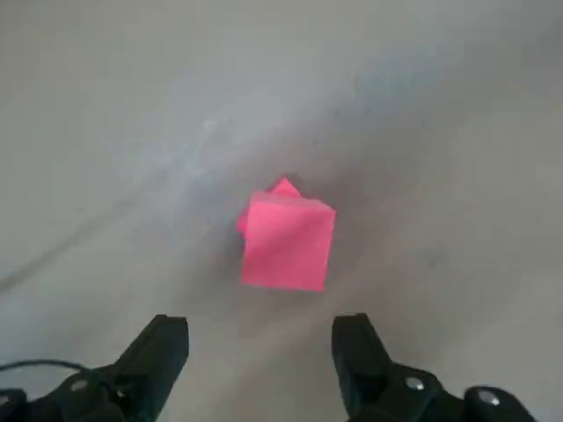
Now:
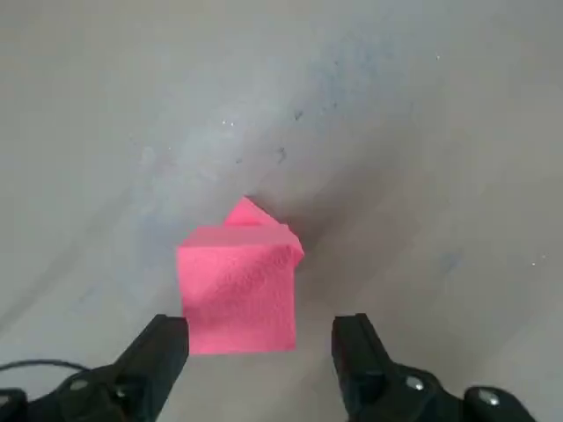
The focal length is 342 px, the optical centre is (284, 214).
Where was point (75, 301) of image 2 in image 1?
[126, 237]
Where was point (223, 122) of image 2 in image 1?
[276, 110]
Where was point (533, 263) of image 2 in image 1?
[502, 267]
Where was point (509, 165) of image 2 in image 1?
[497, 185]
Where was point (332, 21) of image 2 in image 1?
[377, 43]
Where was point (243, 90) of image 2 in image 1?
[296, 87]
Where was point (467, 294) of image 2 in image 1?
[446, 283]
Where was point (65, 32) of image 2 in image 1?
[161, 13]
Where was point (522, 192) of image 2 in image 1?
[503, 208]
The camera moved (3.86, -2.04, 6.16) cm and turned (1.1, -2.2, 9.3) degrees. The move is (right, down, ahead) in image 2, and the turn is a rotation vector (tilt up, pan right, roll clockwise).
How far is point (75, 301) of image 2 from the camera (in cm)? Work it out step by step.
Match in image 1: (126, 237)
Lens distortion: small
Corrected for the turn = (126, 237) rotated by (-1.1, 2.2, -9.3) degrees = (147, 267)
Parallax in x = 147 - 75 = 72 px
Pixels from centre = 147 - 284 = -137 px
Depth = (focal length * move right - pixels from centre * move ahead) / parallax = (342 * 3.86 - (-137) * 6.16) / 72 = (1320.12 - (-843.92)) / 72 = 2164.04 / 72 = 30.1 cm
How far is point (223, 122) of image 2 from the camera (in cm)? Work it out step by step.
Match in image 1: (276, 110)
Lens distortion: small
Corrected for the turn = (276, 110) rotated by (-1.1, 2.2, -9.3) degrees = (273, 119)
Parallax in x = 273 - 223 = 50 px
Pixels from centre = 273 - 284 = -11 px
Depth = (focal length * move right - pixels from centre * move ahead) / parallax = (342 * 3.86 - (-11) * 6.16) / 50 = (1320.12 - (-67.76)) / 50 = 1387.88 / 50 = 27.8 cm
